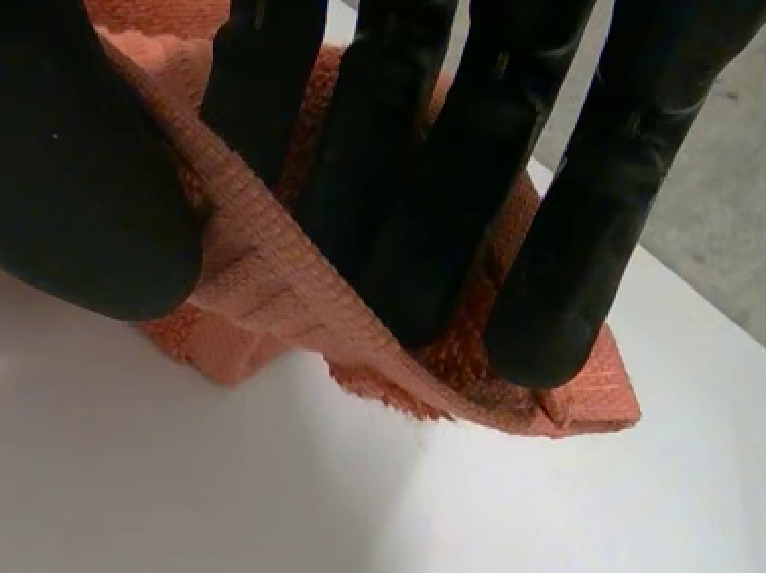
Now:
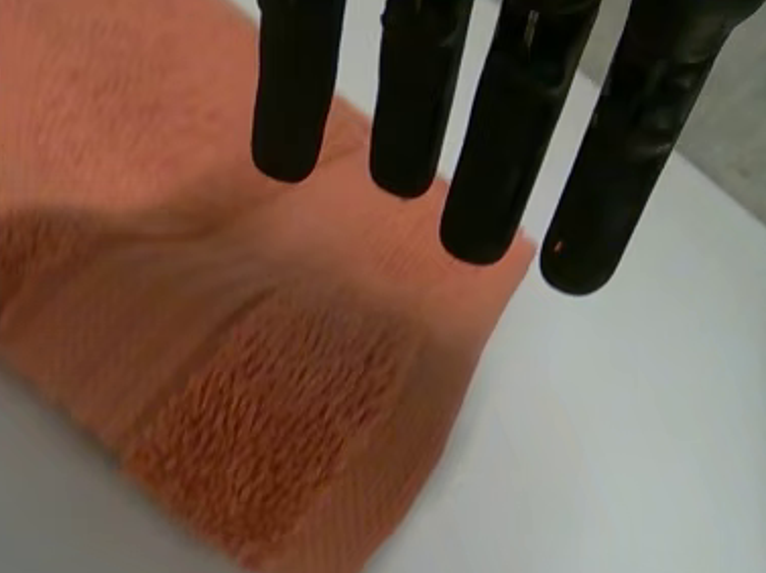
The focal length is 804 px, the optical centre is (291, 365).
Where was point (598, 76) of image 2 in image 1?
[549, 161]
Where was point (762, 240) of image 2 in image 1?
[720, 330]
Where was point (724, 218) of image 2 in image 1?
[682, 310]
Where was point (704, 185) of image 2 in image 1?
[662, 274]
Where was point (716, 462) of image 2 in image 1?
out of view
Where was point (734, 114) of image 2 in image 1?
[686, 201]
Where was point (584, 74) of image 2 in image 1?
[535, 159]
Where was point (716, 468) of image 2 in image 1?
out of view
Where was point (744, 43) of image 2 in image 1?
[694, 132]
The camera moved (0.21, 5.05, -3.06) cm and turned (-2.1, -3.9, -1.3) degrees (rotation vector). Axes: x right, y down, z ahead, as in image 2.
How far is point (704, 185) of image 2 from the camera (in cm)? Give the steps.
Match in image 1: (662, 274)
Lens distortion: small
Without the rotation = (662, 274) rotated by (2.1, 3.9, 1.3) degrees = (735, 250)
Disparity in y = 250 - 185 = 65 px
Pixels from centre = 250 - 365 = -115 px
Depth = (focal length * move down - pixels from centre * move ahead) / disparity = (804 * 5.05 - (-115) * (-3.06)) / 65 = (4060.2 - 351.9) / 65 = 3708.3 / 65 = 57.1 cm
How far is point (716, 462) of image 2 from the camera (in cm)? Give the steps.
Match in image 1: out of view, so can't triangulate
Estimated depth ~ 27.6 cm
